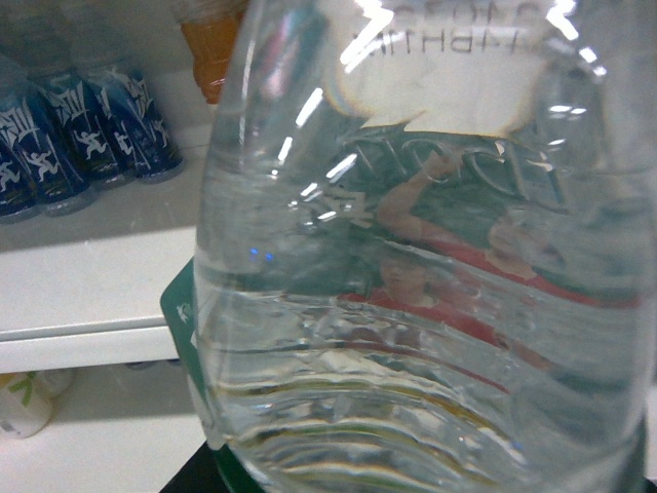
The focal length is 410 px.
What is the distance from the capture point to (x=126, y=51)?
48.7cm

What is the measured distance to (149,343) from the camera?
0.312m

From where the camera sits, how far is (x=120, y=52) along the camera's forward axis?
0.480 metres

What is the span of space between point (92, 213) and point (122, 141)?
0.325 feet

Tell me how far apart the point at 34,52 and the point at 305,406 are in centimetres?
57.1

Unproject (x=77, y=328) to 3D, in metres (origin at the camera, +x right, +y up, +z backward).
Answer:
(-0.206, -0.057, -0.323)

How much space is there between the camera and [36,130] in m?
0.470

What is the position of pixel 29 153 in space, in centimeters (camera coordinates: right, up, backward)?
(-35.7, 12.0, -47.3)

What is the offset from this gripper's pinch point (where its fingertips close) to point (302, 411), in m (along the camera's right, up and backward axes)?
(-0.018, -0.020, -0.013)

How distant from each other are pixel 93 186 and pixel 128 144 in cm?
8.3

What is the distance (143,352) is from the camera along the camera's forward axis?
31.7 centimetres

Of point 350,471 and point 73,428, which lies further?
point 73,428

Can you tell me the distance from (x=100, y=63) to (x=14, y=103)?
100 mm

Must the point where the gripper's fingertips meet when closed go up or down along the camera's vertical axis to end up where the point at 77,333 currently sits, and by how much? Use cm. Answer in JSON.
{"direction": "down", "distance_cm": 3.9}

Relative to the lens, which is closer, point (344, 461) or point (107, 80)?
point (344, 461)

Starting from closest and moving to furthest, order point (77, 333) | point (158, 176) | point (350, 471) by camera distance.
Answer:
point (350, 471) < point (77, 333) < point (158, 176)

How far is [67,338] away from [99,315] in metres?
0.028

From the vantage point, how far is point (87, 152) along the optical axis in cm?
53.0

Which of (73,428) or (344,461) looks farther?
(73,428)

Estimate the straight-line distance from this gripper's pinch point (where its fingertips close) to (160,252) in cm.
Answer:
34.7

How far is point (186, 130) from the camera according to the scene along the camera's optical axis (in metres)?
0.569

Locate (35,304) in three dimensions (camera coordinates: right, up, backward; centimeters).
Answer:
(-26.6, -4.3, -36.0)

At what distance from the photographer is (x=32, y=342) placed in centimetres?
32.3

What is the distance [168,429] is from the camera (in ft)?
1.928

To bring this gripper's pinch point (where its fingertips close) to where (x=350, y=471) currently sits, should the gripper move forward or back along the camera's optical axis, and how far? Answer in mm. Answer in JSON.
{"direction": "back", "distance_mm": 21}

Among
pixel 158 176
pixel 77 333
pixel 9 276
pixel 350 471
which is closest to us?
pixel 350 471

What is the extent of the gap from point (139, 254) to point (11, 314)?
113 mm
